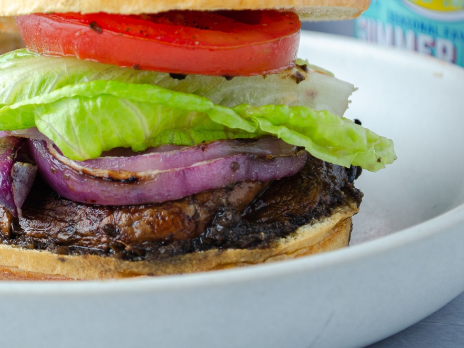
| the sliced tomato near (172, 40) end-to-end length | 6.8 centimetres |
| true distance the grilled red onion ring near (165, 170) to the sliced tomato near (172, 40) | 3.2 centimetres |
